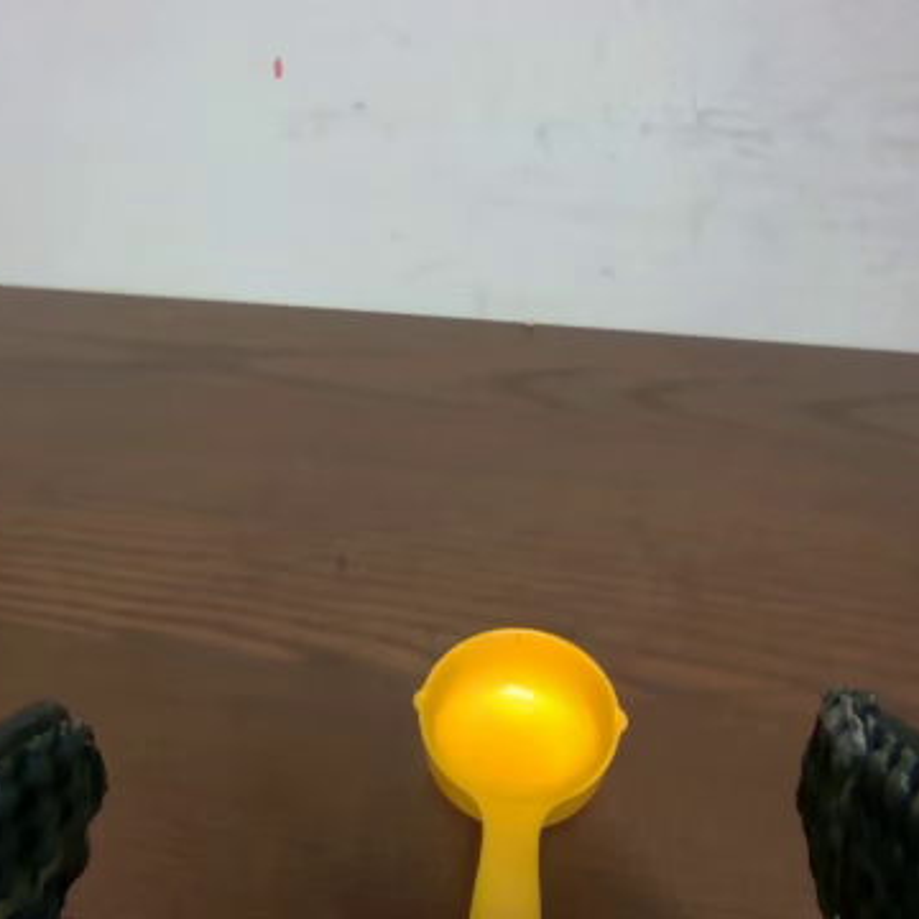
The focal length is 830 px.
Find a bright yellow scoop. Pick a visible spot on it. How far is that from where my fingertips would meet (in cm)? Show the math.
Where the fingertips would meet: pixel (450, 754), depth ~ 9.5 cm
Bright yellow scoop: pixel (522, 718), depth ~ 27.8 cm
Forward = object depth - fingertip depth = 27.8 - 9.5 = 18.3 cm
Right of the fingertips ~ 2.2 cm
Down from the fingertips ~ 5.2 cm
Total distance = sqrt(forward**2 + right**2 + down**2) = sqrt(18.3**2 + 2.2**2 + 5.2**2) = 19.2 cm
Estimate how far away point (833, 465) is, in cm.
45.4
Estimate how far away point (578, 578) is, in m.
0.37
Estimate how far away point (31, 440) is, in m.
0.45
